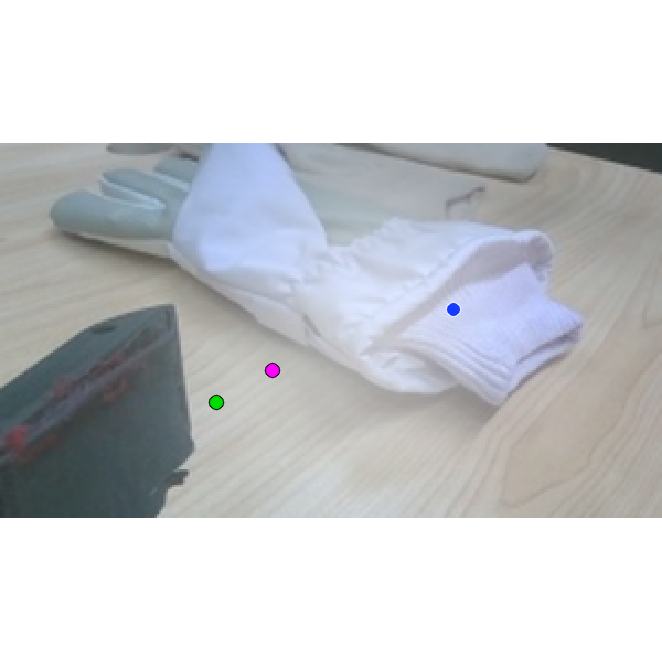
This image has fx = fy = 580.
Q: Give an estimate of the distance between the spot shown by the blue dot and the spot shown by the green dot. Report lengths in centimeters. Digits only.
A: 9
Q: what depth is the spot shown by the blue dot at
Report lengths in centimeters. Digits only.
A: 19
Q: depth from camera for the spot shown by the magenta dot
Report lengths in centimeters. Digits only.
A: 22
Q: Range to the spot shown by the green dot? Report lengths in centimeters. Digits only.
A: 20
